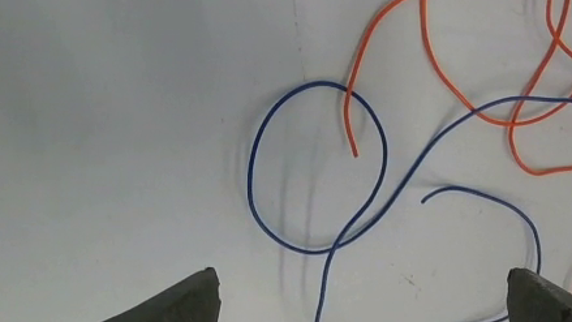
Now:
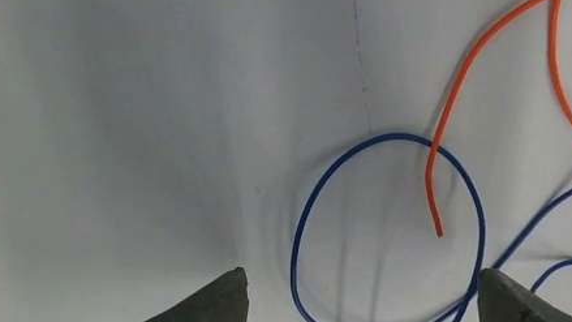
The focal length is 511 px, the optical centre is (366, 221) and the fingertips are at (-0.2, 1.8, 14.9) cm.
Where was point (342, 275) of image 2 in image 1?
[284, 193]
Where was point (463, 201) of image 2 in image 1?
[371, 135]
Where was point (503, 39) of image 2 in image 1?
[392, 18]
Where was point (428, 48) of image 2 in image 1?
[342, 22]
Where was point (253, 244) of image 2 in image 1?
[218, 163]
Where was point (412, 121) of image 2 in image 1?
[333, 73]
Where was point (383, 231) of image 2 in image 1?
[314, 156]
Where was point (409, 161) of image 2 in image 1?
[332, 102]
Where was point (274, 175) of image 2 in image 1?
[235, 109]
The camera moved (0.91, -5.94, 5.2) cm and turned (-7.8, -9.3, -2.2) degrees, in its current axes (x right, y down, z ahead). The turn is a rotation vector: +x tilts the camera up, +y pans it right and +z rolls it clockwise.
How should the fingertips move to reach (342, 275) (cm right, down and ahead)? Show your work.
Match in image 1: (284, 193)
Lens distortion: small
With the camera's turn undone = (284, 193) rotated by (7.8, 9.3, 2.2) degrees = (370, 121)
Shift in y = 121 − 275 = -154 px
Pixels from centre = 121 − 221 = -100 px
Depth = (focal length × move down − pixels from centre × move ahead) / shift = (511 × (-5.94) − (-100) × 5.2) / (-154) = (-3035.34 − (-520)) / (-154) = -2515.34 / (-154) = 16.3 cm
Right of the camera = (x − centre x) × depth / focal length = (342 − 366) × 16.3 / 511 = -0.8 cm
Down from the camera = (y − centre y) × depth / focal length = (275 − 221) × 16.3 / 511 = 1.7 cm
Offset = (right, down, depth) − fingertips = (-0.8, 1.7, 16.3) − (-0.2, 1.8, 14.9) = (-0.6, -0.1, 1.4) cm
Between the fingers? maybe
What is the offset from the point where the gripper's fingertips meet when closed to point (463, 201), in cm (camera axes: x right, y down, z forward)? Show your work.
Match in image 1: (371, 135)
Lens distortion: small
With the camera's turn undone = (371, 135) rotated by (7.8, 9.3, 2.2) degrees = (461, 61)
Shift in y = 61 − 201 = -140 px
Pixels from centre = 61 − 221 = -160 px
Depth = (focal length × move down − pixels from centre × move ahead) / shift = (511 × (-5.94) − (-160) × 5.2) / (-140) = (-3035.34 − (-832)) / (-140) = -2203.34 / (-140) = 15.7 cm
Right of the camera = (x − centre x) × depth / focal length = (463 − 366) × 15.7 / 511 = 3.0 cm
Down from the camera = (y − centre y) × depth / focal length = (201 − 221) × 15.7 / 511 = -0.6 cm
Offset = (right, down, depth) − fingertips = (3.0, -0.6, 15.7) − (-0.2, 1.8, 14.9) = (3.2, -2.4, 0.8) cm
Between the fingers? no
